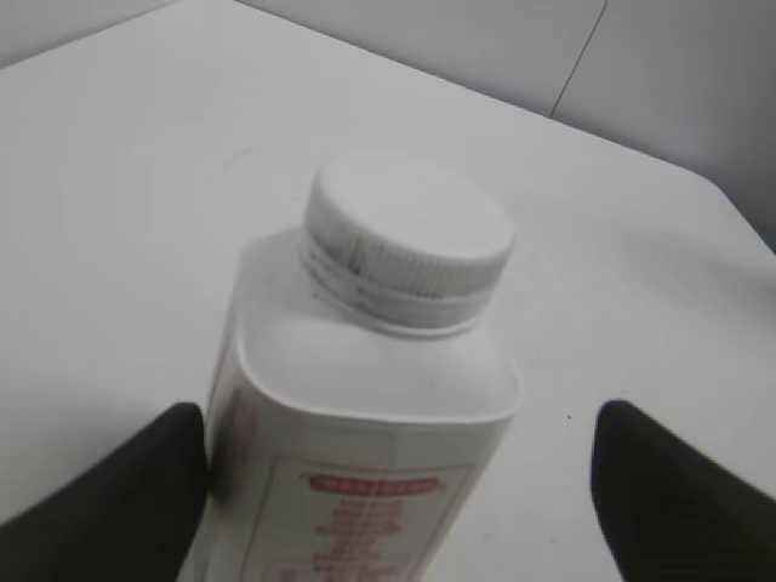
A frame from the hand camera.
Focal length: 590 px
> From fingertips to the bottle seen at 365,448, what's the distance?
1.1 in.
